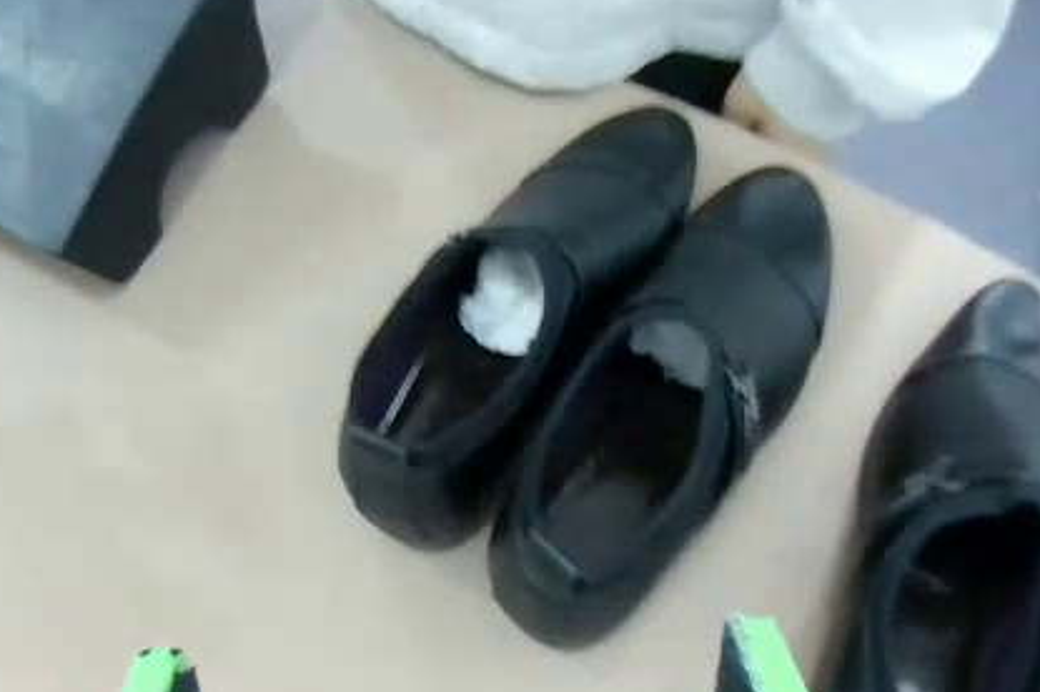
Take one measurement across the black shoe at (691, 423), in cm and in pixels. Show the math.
Actual size ≈ 7.7 cm
Edges: (592, 349), (745, 463)
Apparent size = √((745 - 592)² + (463 - 349)²) = 191 px
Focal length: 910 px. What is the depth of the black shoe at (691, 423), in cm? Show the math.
Distance = focal length · actual size / apparent size = 910 · 7.7 / 191 = 36.7 cm
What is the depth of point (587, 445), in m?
0.382
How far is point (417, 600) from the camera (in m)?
0.412
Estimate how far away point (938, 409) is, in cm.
36.5
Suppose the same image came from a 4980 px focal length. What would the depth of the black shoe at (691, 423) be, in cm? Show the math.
Distance = focal length · actual size / apparent size = 4980 · 7.7 / 191 = 200.8 cm
